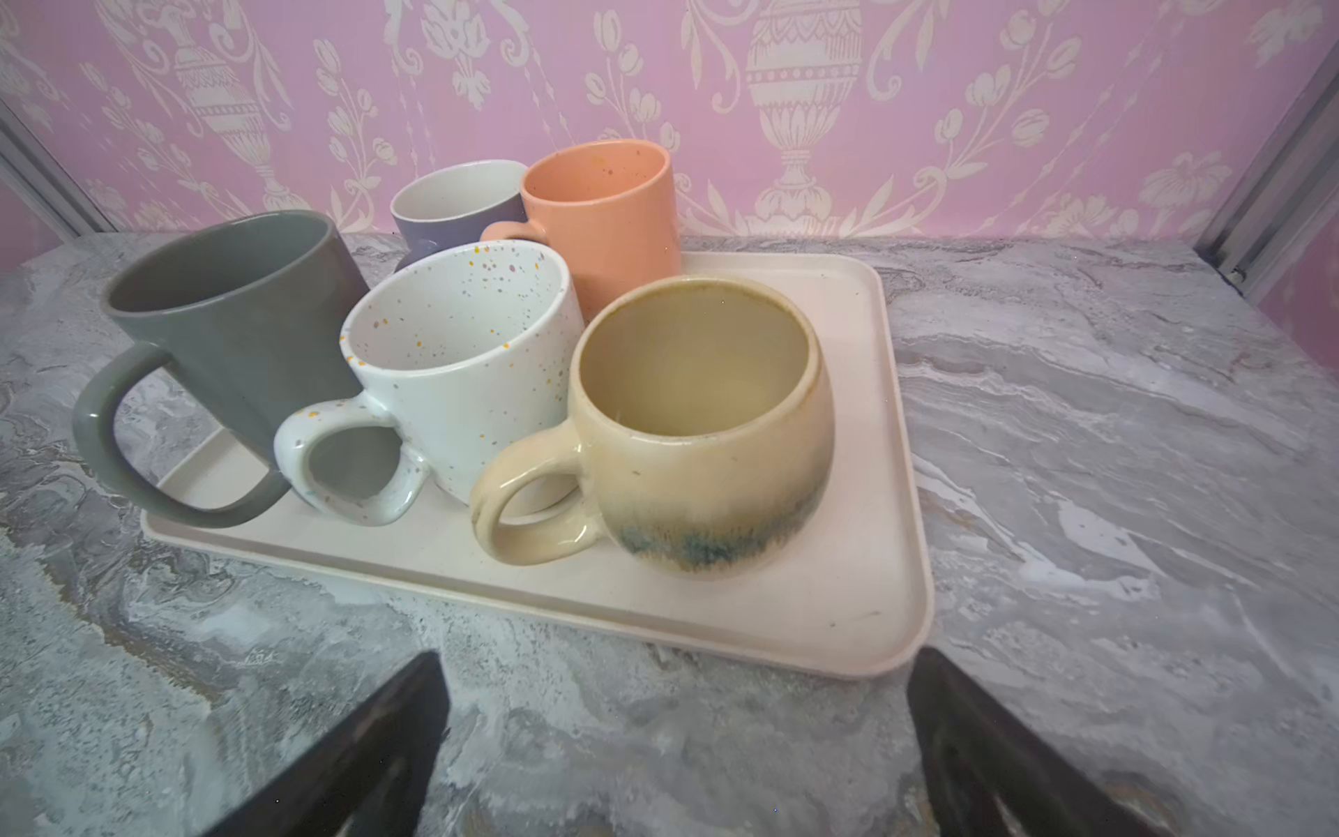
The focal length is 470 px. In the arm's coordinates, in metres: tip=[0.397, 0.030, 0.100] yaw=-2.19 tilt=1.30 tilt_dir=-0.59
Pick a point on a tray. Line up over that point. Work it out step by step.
Tray: pixel (830, 612)
Where the gripper would land: (693, 787)
Gap right in the picture ≈ 0.056 m
Gap up in the picture ≈ 0.050 m
Picture right, in the arm's axes = (cos(yaw), sin(yaw)) = (cos(-2.19), sin(-2.19)) = (-0.580, -0.814)
Picture up, in the arm's axes = (-sin(yaw), cos(yaw)) = (0.814, -0.580)
Move = gap right × picture right + gap up × picture up = 0.056 × (-0.580, -0.814) + 0.050 × (0.814, -0.580) = (0.008, -0.075) m
Target = tip + move = (0.397, 0.030) + (0.008, -0.075) = (0.405, -0.045) m
Length of the move = √(0.008² + (-0.075)²) = 0.075 m
Lined up already (within 0.02 m)? 0.075 ≥ 0.02, so no
